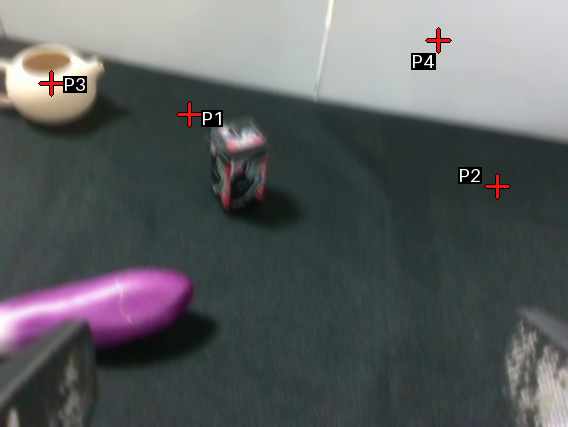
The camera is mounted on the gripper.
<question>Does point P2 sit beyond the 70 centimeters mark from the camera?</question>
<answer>no</answer>
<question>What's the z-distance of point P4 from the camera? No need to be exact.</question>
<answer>roughly 55 centimeters</answer>
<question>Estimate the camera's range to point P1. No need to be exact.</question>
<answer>roughly 56 centimeters</answer>
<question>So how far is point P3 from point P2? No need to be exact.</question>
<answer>roughly 52 centimeters</answer>
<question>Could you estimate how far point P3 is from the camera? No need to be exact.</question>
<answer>roughly 48 centimeters</answer>
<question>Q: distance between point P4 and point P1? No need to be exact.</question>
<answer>roughly 32 centimeters</answer>
